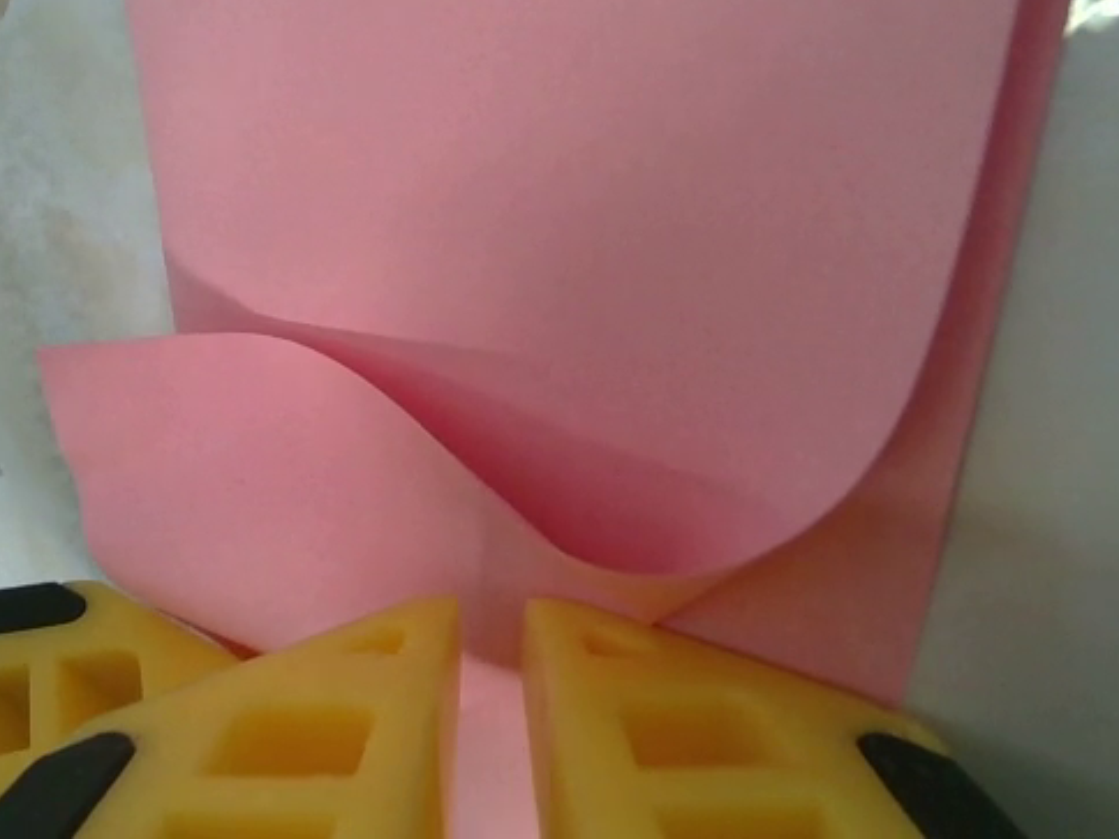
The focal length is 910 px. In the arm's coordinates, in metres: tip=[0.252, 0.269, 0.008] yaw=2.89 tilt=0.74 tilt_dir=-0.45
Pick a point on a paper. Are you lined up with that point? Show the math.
Paper: at (569, 54)
Spot straight below the gripper: (501, 637)
Gap right in the image ≈ 0.008 m
Gap up in the image ≈ 0.059 m
Image right, in the arm's axes = (cos(yaw), sin(yaw)) = (cos(2.89), sin(2.89)) = (-0.969, 0.249)
Image up, in the arm's axes = (-sin(yaw), cos(yaw)) = (-0.249, -0.969)
Move = gap right × image right + gap up × image up = 0.008 × (-0.969, 0.249) + 0.059 × (-0.249, -0.969) = (-0.022, -0.055) m
New position = tip + move = (0.252, 0.269) + (-0.022, -0.055) = (0.230, 0.214) m
Distance to move = √((-0.022)² + (-0.055)²) = 0.059 m
Lined up (within 0.02 m)? 0.059 ≥ 0.02, so no
